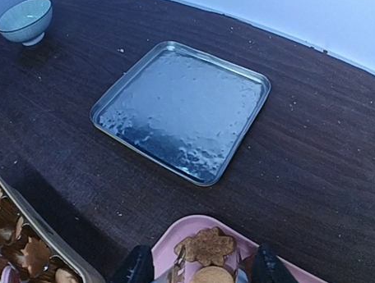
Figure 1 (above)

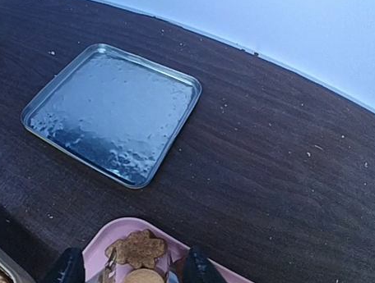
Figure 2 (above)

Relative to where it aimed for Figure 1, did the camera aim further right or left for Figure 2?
Right.

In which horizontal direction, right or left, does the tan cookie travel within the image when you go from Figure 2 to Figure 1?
Right.

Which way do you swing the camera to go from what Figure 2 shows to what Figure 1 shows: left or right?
Left.

